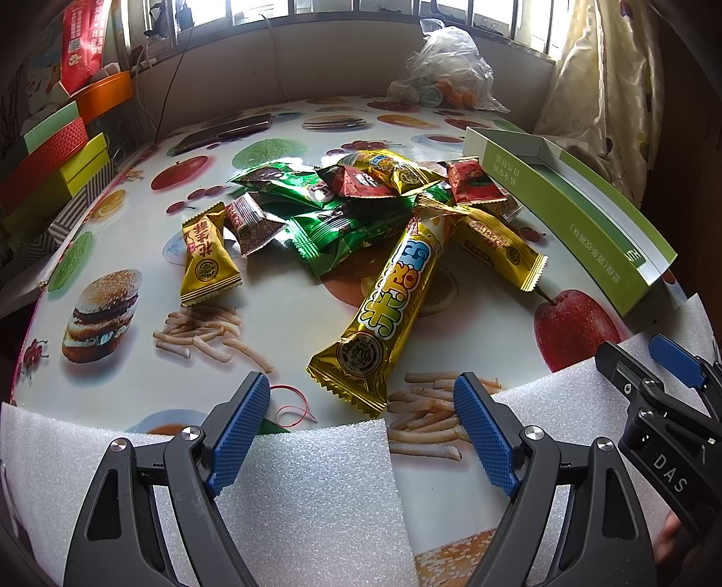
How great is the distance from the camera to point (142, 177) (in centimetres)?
28.1

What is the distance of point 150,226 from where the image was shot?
7.86 inches

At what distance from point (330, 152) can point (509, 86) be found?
649 mm

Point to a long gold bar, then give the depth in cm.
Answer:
(388,307), 11.8 cm

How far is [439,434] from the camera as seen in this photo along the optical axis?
10.7 centimetres

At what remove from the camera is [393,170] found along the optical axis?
0.162 meters

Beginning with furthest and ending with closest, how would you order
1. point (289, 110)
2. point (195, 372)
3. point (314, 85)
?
point (314, 85) → point (289, 110) → point (195, 372)

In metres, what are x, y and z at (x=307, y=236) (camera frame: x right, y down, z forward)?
(-0.032, -0.041, 0.166)

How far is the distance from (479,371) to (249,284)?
135 millimetres

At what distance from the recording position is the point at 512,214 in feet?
0.617

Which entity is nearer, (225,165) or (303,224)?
(303,224)

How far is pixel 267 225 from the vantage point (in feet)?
0.534

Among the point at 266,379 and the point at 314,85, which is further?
the point at 314,85

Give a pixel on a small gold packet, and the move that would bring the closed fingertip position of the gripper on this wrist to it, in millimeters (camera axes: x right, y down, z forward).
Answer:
(205, 255), offset (-92, -64, 17)

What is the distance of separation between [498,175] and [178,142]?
514mm

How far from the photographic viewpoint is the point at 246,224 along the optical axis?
0.161 metres

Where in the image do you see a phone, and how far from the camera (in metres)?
(226, 129), 0.340 metres

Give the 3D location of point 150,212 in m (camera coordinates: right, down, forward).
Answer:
(-0.215, -0.094, 0.215)

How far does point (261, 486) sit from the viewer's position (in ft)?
0.288

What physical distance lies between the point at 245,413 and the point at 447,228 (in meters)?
0.136
